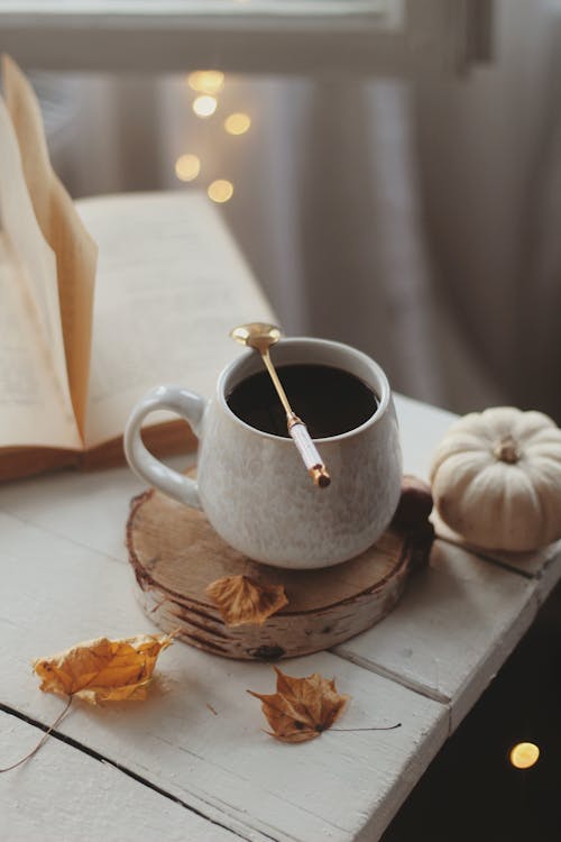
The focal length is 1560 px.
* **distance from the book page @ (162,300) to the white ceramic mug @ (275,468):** 263mm
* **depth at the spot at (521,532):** 779mm
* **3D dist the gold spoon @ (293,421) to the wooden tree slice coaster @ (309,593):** 93mm
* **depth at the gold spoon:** 709mm
